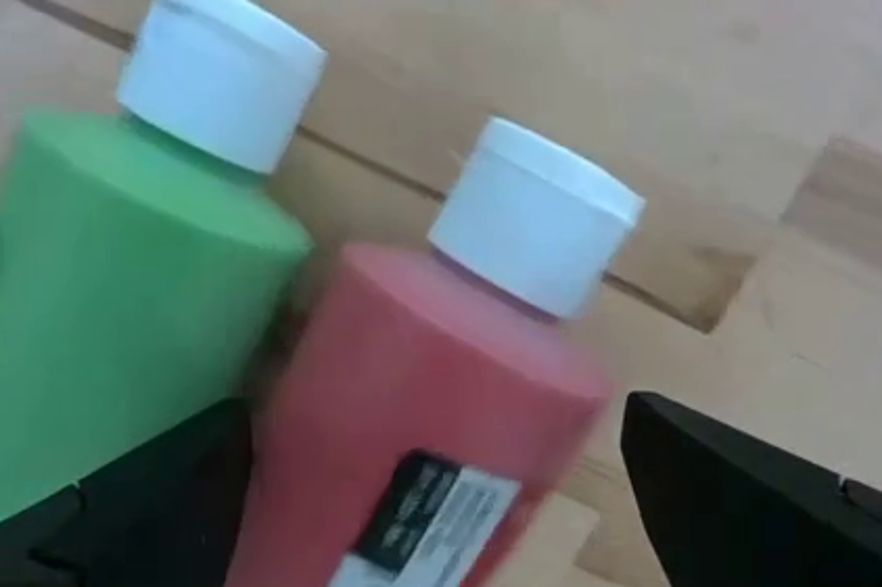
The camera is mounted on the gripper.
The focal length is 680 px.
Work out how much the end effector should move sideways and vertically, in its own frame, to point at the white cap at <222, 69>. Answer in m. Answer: left 0.035m, then up 0.054m
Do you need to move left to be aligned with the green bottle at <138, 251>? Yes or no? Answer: yes
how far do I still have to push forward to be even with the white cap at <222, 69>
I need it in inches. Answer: approx. 0.4in
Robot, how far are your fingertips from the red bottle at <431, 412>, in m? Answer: approx. 0.016m
